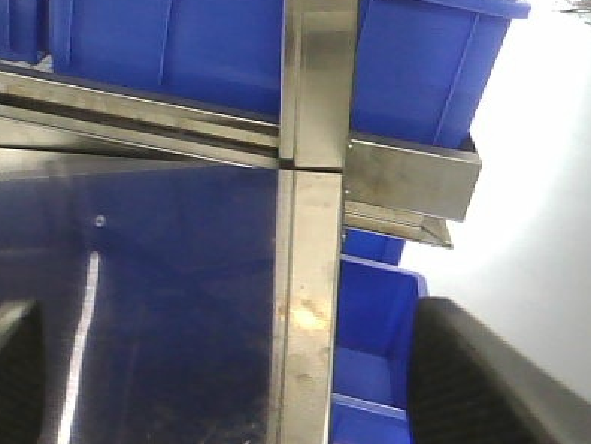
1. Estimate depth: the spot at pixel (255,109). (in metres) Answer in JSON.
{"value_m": 0.781}
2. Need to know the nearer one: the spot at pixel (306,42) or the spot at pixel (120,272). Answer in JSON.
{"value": "spot at pixel (120,272)"}
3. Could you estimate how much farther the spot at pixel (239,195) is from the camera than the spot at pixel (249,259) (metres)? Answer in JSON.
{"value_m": 0.087}
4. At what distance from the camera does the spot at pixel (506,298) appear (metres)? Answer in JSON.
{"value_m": 2.041}
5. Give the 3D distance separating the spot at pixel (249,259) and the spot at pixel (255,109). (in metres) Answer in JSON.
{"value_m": 0.263}
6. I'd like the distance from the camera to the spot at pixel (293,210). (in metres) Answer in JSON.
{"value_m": 0.632}
